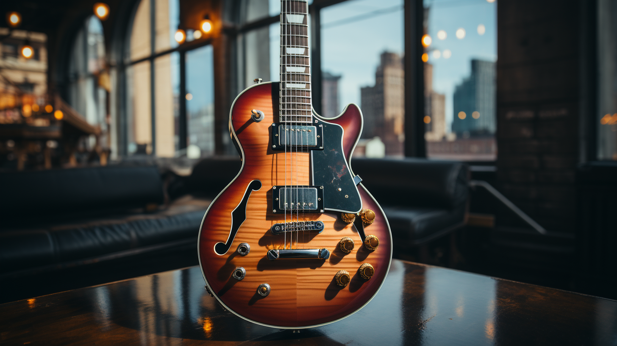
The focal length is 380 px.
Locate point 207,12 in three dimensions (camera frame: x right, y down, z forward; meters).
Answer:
(-1.42, -2.26, 5.29)

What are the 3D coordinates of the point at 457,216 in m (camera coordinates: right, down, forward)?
(1.01, 0.30, 2.56)

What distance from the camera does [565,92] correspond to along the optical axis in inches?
97.3

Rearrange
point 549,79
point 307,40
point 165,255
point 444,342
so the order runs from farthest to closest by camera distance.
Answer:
1. point 549,79
2. point 165,255
3. point 307,40
4. point 444,342

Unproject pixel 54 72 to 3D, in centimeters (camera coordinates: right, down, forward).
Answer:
(-655, -258, 966)

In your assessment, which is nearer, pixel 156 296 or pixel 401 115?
pixel 156 296

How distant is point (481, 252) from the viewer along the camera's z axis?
3.00 m

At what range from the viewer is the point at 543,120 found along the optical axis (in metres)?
2.55

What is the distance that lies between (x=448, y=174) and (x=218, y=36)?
4080mm

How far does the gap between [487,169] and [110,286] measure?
2992 mm

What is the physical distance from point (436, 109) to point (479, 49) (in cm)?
62

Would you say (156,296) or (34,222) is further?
(34,222)

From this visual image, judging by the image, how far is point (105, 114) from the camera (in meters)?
8.46

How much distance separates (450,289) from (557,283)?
174cm

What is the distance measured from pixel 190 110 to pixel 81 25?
532cm

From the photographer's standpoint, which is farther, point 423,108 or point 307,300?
point 423,108

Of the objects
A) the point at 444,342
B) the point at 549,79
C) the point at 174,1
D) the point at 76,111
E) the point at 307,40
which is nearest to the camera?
the point at 444,342

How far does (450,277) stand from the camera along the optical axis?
44.5 inches

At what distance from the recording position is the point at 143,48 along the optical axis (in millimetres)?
7324

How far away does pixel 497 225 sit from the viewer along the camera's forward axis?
2850 mm

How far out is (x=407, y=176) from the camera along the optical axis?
264 cm

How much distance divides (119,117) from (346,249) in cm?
834

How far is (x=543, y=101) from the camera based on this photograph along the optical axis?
8.37ft
